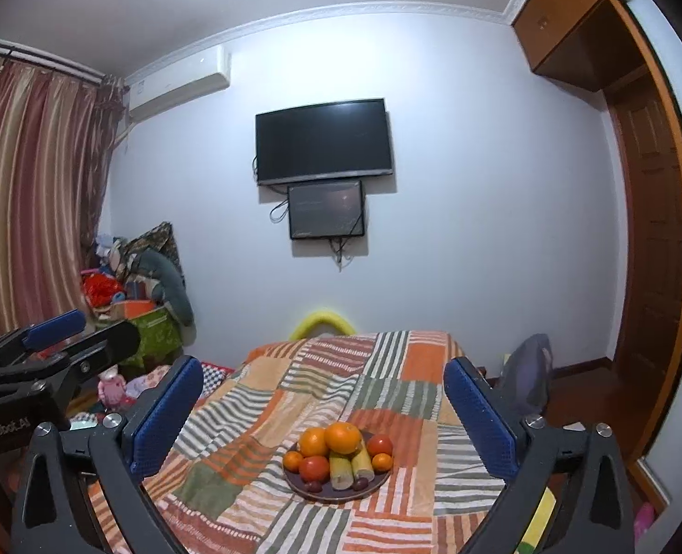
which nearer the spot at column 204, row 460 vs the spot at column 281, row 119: The spot at column 204, row 460
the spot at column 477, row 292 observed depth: 1.45 m
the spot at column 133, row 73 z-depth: 1.40 m
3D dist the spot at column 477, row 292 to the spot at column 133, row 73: 2.94 m
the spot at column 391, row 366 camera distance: 0.75 m
